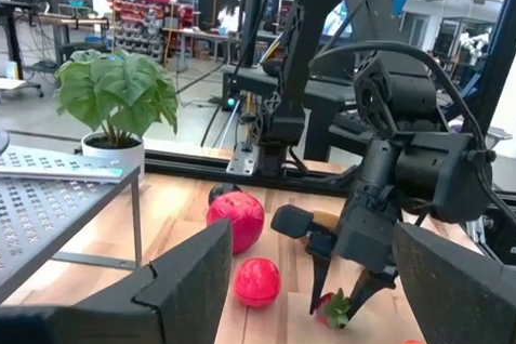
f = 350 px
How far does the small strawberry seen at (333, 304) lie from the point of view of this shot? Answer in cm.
37.8 centimetres
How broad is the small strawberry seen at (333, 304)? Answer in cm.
3.4 centimetres
